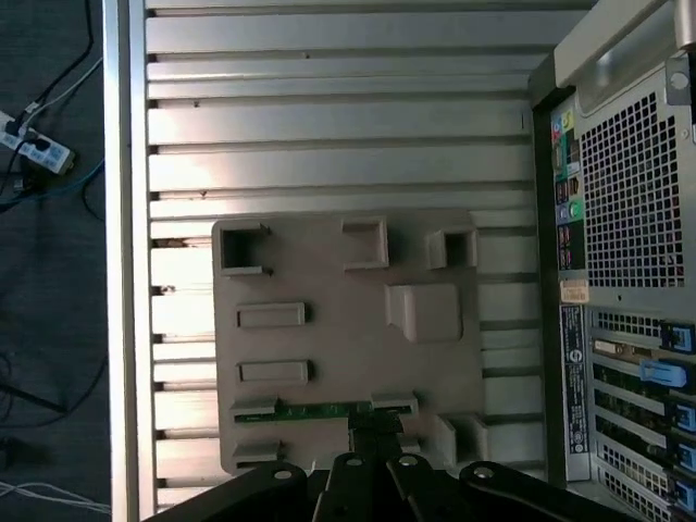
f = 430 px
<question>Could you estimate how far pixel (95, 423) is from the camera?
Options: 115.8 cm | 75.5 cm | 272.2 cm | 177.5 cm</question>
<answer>115.8 cm</answer>
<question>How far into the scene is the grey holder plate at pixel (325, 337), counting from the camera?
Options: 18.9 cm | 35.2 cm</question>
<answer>35.2 cm</answer>
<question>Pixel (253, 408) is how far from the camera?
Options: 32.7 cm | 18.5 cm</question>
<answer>32.7 cm</answer>
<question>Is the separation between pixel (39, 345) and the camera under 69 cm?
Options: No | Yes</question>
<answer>No</answer>
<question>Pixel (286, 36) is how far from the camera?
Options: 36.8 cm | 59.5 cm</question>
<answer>36.8 cm</answer>
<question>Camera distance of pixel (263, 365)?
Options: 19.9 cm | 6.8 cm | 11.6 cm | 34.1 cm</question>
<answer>34.1 cm</answer>
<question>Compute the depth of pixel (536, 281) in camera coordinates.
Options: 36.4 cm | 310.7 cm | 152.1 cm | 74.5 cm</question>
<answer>36.4 cm</answer>
